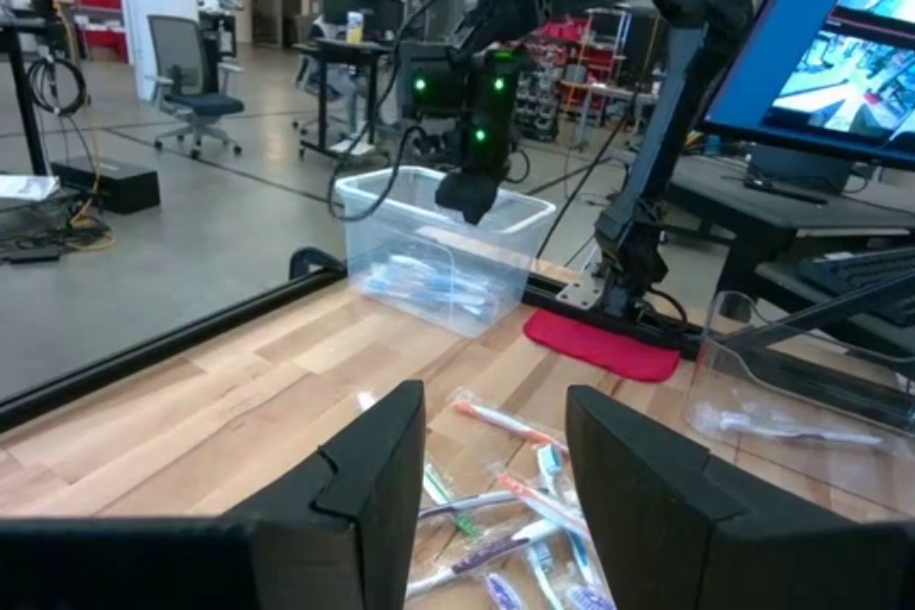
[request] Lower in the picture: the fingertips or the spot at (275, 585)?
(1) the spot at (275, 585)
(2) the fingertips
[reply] (1)
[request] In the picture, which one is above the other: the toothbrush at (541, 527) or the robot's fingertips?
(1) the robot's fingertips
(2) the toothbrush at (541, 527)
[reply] (1)
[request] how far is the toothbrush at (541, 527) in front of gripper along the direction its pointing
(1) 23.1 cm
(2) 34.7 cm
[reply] (1)
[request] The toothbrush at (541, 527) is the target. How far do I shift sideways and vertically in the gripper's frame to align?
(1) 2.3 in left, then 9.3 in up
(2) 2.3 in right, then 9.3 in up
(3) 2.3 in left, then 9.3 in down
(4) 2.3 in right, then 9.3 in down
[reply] (4)
